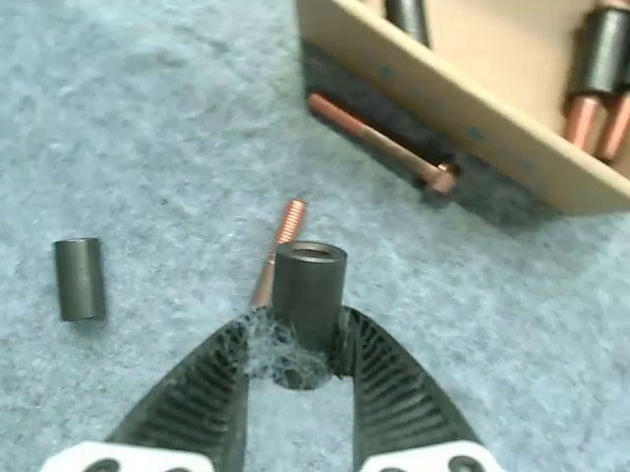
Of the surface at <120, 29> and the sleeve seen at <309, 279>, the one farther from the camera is the surface at <120, 29>.
